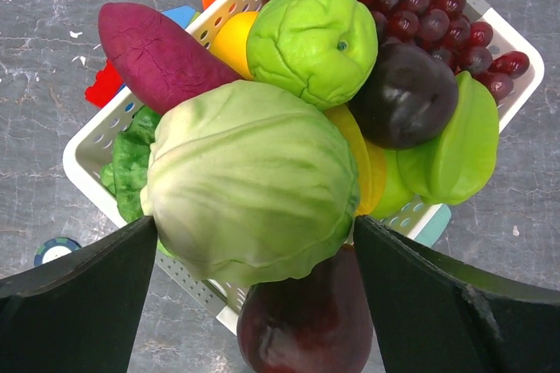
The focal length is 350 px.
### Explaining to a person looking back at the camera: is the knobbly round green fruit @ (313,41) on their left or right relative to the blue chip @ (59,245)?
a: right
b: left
b

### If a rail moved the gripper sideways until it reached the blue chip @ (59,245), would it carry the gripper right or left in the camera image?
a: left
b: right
a

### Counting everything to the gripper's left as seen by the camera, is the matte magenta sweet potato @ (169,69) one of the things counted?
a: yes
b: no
a

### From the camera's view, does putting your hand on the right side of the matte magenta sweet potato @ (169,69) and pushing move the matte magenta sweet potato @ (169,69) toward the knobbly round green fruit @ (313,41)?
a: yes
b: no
b

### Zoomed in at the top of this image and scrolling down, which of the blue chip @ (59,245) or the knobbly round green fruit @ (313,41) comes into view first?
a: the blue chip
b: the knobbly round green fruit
b

